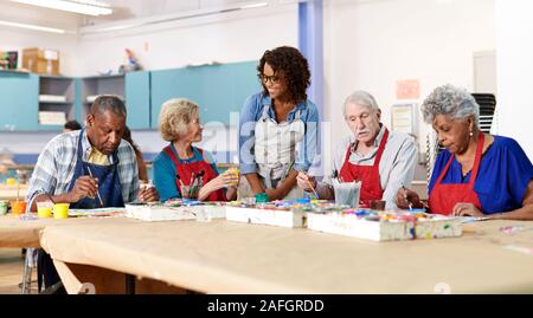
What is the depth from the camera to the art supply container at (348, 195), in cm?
267.8
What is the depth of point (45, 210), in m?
2.888
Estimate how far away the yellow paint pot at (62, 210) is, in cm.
282.4
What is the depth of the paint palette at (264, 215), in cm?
245.5
